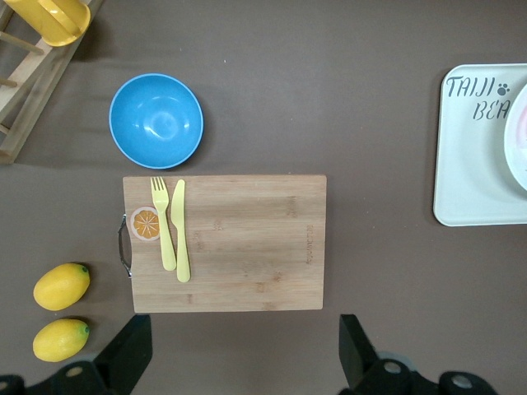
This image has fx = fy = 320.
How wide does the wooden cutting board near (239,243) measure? 23.6 cm.
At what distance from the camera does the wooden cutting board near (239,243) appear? 53.5 cm.
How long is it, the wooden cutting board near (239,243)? 34.7 cm.
